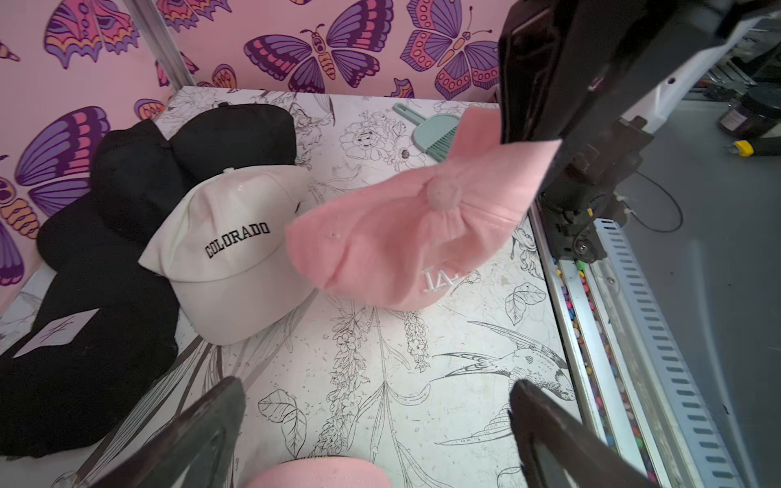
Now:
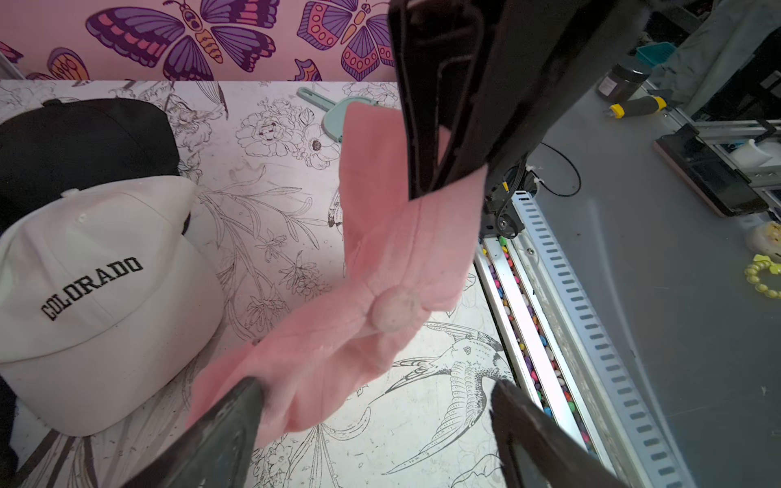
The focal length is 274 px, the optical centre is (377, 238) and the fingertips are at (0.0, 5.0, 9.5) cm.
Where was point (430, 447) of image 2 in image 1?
[482, 434]
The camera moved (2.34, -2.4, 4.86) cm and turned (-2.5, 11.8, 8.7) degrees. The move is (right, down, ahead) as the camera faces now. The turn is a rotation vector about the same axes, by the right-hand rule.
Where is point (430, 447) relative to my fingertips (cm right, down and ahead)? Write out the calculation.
Same point in image 1: (482, 434)
Lens distortion: small
Corrected for the turn = (482, 434) rotated by (2.5, -11.8, -8.7) degrees = (444, 393)
Disparity in y = 393 - 447 = -54 px
Pixels from centre = 393 - 238 = 155 px
Depth = (focal length · move down - pixels from centre · move ahead) / disparity = (274 · (-2.4) - 155 · 4.86) / (-54) = (-657.6 - 753.3) / (-54) = -1410.9 / (-54) = 26.1 cm
Right of the camera ≈ 5.1 cm
Down from the camera ≈ 18.6 cm
Offset = (right, down, depth) - fingertips = (5.1, 18.6, 26.1) - (0.0, 5.0, 9.5) = (5.1, 13.6, 16.6) cm
Would the fingertips close on that exact spot? no
